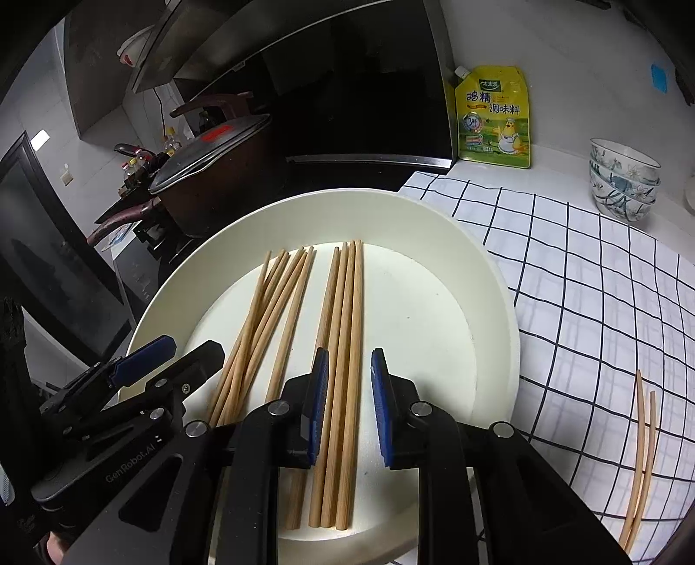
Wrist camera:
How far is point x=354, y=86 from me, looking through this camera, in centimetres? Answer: approx. 34.9cm
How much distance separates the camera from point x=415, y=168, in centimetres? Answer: approx. 39.9cm
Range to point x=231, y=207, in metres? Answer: approx. 0.273m
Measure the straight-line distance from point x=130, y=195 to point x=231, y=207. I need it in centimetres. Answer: approx. 33.2cm
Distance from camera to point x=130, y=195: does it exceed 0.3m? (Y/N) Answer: Y
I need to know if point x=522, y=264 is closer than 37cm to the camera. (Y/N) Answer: Y
